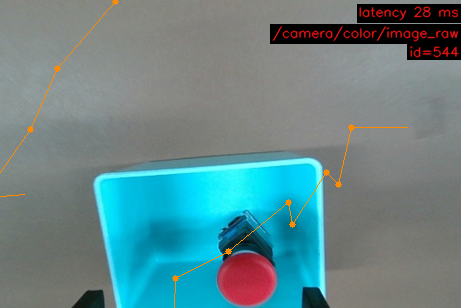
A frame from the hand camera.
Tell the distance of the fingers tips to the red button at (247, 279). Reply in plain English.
I'd put it at 5.6 cm.
